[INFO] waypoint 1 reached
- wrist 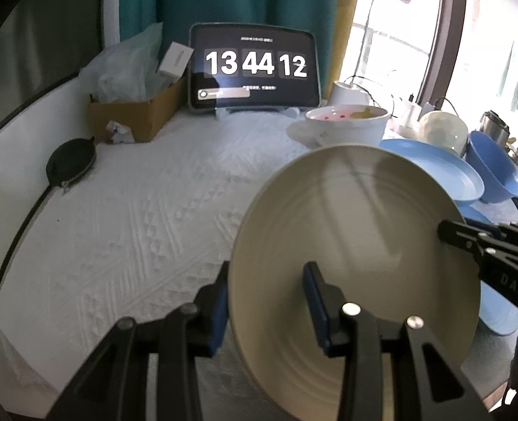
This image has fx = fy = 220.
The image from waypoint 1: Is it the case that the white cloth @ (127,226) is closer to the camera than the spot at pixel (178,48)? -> yes
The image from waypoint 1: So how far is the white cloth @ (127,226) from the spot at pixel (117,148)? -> about 6.6 in
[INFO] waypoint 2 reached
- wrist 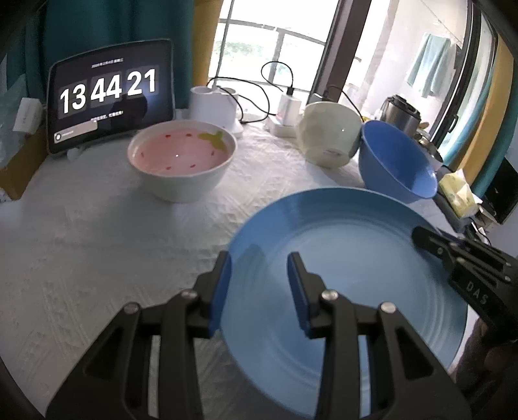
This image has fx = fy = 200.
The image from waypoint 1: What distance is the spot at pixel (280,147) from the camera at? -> about 11.4 in
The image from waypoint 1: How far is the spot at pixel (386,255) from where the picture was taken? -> about 5.4 in
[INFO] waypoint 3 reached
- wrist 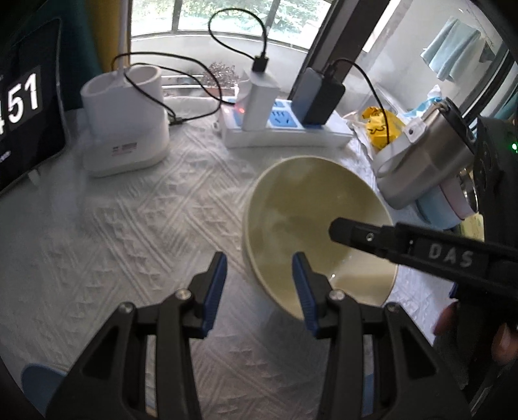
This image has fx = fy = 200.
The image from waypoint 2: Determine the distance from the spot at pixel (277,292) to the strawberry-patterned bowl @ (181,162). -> about 7.7 in
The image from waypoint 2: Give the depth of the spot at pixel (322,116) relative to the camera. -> about 10.1 in
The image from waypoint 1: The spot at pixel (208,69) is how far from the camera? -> about 12.3 in
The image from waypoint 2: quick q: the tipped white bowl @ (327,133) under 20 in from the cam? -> yes
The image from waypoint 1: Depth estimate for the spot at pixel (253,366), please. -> about 3.0 in
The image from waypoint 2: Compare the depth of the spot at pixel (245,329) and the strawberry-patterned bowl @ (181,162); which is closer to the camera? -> the spot at pixel (245,329)
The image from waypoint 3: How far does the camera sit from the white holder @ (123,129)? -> about 6.0 in
